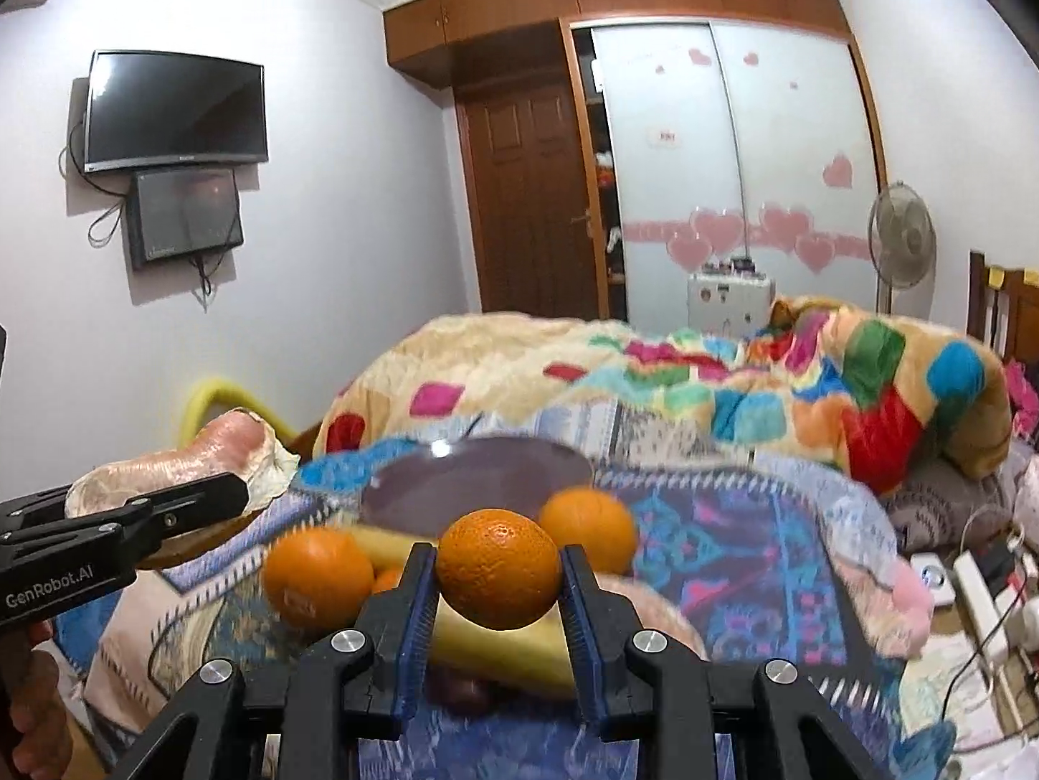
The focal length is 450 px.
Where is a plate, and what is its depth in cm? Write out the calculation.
Position in the image: (479, 479)
Endpoints: (360, 505), (588, 460)
Span in pixels = sqrt((588 - 360)^2 + (505 - 460)^2) = 232 px
Actual span ≈ 19.6 cm
Distance = focal length * actual span / span in pixels = 450 * 19.6 / 232 = 38.0 cm
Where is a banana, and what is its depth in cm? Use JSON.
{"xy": [508, 646], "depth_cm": 17.7}
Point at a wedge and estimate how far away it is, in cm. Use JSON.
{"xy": [168, 472], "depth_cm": 15.5}
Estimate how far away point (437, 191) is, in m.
2.434
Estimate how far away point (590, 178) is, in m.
1.777
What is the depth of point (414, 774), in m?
0.147
